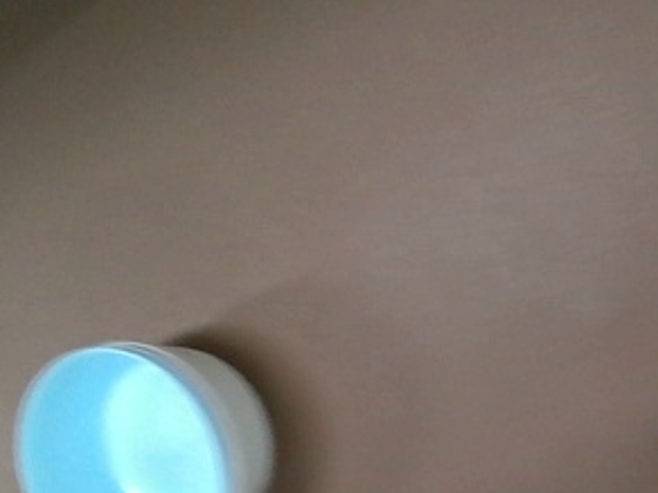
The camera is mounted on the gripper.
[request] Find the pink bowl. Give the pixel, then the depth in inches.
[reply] I don't see any pink bowl in this image.
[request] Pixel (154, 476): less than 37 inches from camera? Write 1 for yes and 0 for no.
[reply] 1
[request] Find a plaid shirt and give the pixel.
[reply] I'd need a view that shows the plaid shirt, and this one doesn't.
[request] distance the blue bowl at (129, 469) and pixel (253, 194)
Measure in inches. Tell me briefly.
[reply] ~6.7 inches
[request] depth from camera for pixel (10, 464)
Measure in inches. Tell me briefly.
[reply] About 21.6 inches.
